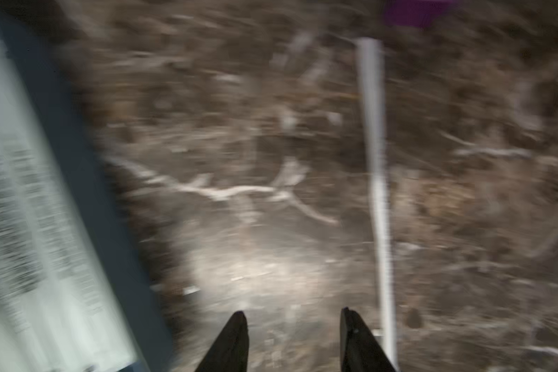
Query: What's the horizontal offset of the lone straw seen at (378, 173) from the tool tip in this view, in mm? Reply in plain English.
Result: The left-right offset of the lone straw seen at (378, 173) with respect to the end effector is 59 millimeters right.
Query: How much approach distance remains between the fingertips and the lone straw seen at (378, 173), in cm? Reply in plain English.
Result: In the gripper's forward direction, the gap from the tips to the lone straw seen at (378, 173) measures 8.8 centimeters.
